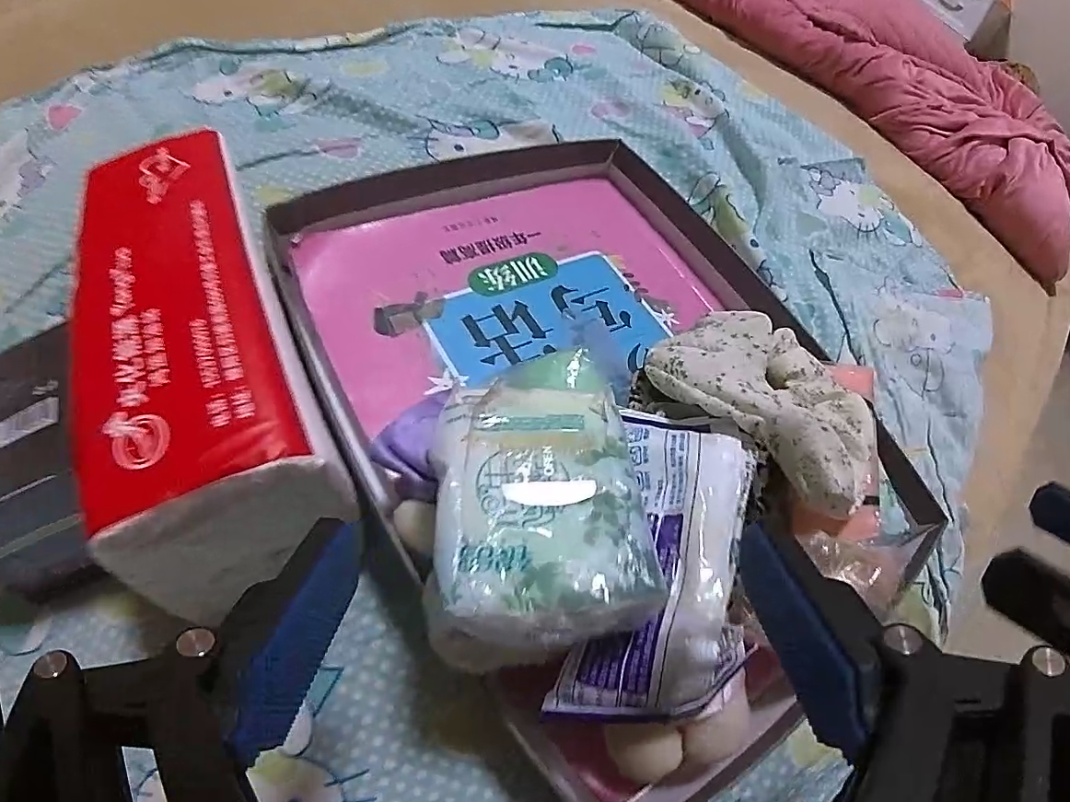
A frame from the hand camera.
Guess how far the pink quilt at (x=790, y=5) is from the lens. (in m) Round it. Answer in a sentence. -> The camera sees the pink quilt at (x=790, y=5) at a depth of 0.61 m.
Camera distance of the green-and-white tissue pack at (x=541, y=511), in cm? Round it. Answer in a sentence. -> The z-distance from the camera to the green-and-white tissue pack at (x=541, y=511) is 14 cm.
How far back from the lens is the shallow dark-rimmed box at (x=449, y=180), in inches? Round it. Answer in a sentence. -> Seen from the camera, the shallow dark-rimmed box at (x=449, y=180) lies at a depth of 12 in.
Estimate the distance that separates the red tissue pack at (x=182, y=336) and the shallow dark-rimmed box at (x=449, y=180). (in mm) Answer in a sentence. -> The distance of the red tissue pack at (x=182, y=336) from the shallow dark-rimmed box at (x=449, y=180) is about 190 mm.
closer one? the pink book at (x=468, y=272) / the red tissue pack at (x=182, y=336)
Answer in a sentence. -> Of the pink book at (x=468, y=272) and the red tissue pack at (x=182, y=336), the camera is closer to the red tissue pack.
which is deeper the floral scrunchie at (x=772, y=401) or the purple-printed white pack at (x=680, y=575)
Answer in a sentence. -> Of the two, the floral scrunchie at (x=772, y=401) and the purple-printed white pack at (x=680, y=575), the farther is the floral scrunchie.
